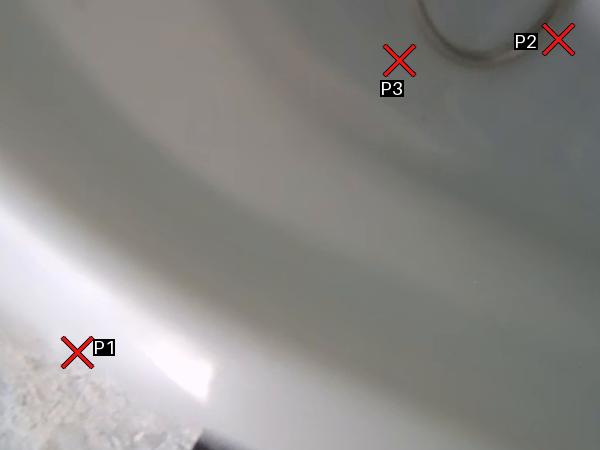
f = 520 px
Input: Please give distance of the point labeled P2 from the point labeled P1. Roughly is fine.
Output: 98 millimetres
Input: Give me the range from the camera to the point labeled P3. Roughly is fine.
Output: 83 millimetres
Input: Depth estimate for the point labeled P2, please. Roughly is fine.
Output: 81 millimetres
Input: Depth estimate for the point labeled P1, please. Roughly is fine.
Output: 99 millimetres
